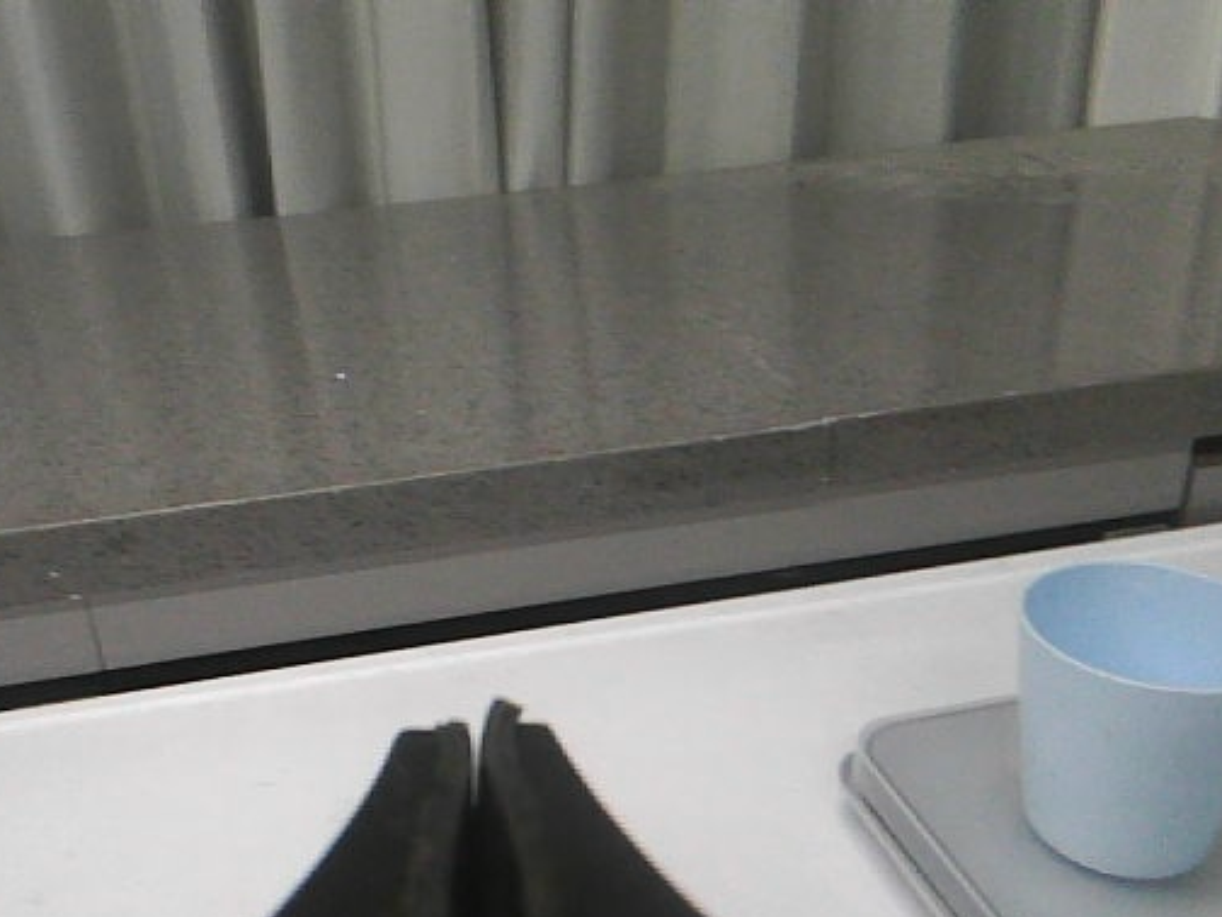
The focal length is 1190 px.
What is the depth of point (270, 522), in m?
0.563
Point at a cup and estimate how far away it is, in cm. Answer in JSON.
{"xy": [1131, 644], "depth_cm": 39.5}
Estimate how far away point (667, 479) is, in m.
0.585
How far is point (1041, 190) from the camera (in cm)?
96.9
